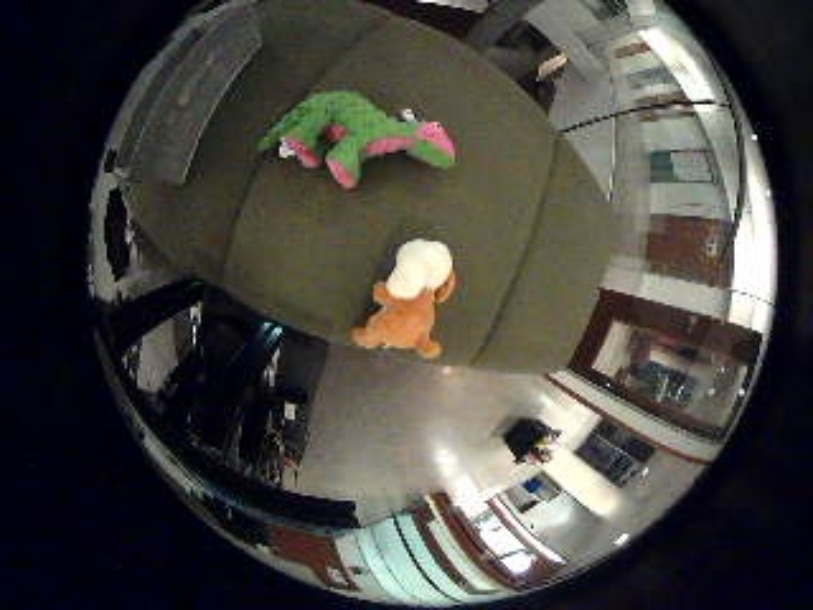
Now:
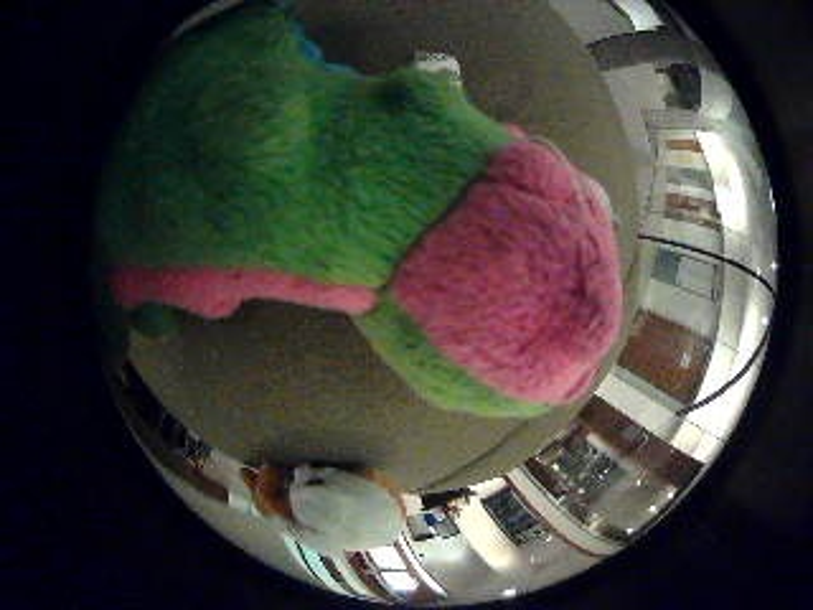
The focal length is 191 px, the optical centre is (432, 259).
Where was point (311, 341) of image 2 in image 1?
[398, 181]
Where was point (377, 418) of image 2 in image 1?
[424, 215]
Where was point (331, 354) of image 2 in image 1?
[404, 184]
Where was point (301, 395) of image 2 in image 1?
[397, 205]
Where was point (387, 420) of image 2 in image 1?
[429, 217]
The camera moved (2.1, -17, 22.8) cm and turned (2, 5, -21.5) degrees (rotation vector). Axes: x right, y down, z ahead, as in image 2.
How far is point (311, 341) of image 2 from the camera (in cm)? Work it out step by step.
Match in image 1: (398, 181)
Lens distortion: too large to triangulate
Estimated depth ≈ 7.1 cm
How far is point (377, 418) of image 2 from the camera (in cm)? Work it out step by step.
Match in image 1: (424, 215)
Lens distortion: too large to triangulate
Estimated depth ≈ 9.8 cm
